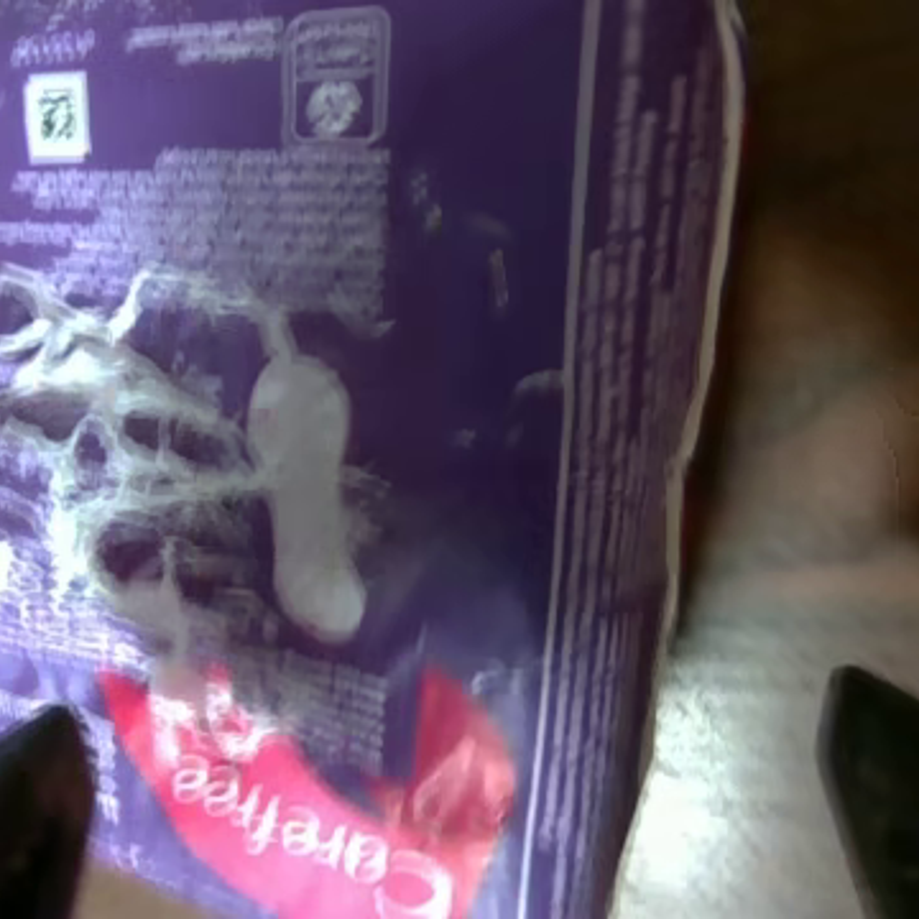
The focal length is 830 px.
Input: In the approach direction, what's the distance between the fingertips and the purple pack? No need to be exact.
Output: 1 cm
Input: What horizontal-and-vertical displacement aligns the gripper with the purple pack? No need to be exact.
Output: left: 2 cm and up: 6 cm
